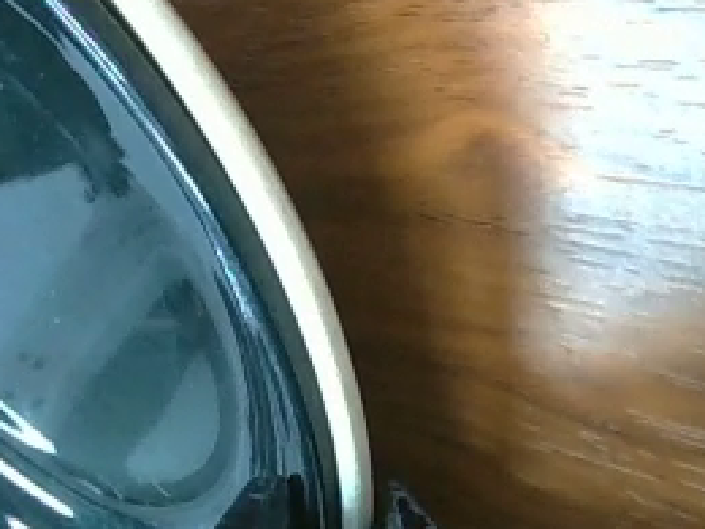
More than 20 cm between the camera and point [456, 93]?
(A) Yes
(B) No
(B) No
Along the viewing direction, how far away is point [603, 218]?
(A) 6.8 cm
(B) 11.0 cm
(B) 11.0 cm
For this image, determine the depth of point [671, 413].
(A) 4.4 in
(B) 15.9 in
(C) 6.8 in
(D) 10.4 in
(A) 4.4 in
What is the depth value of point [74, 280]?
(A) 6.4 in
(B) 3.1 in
(A) 6.4 in
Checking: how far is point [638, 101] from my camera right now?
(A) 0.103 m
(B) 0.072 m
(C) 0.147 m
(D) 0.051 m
(A) 0.103 m
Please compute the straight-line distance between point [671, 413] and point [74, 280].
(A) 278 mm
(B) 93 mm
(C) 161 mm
(B) 93 mm
